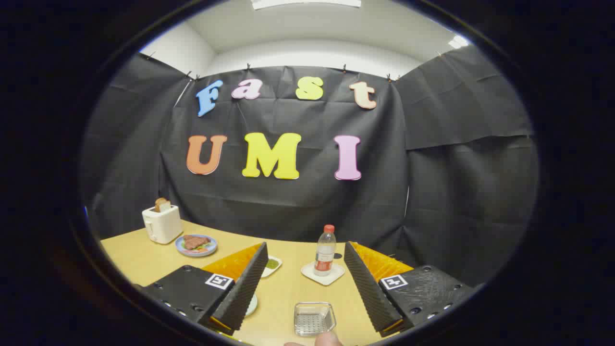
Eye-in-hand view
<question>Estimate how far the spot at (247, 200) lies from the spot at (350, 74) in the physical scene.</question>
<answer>roughly 126.1 centimeters</answer>
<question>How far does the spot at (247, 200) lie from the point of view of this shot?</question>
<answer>Somewhere near 82.7 centimeters.</answer>
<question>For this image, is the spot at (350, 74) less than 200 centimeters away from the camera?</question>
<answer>yes</answer>
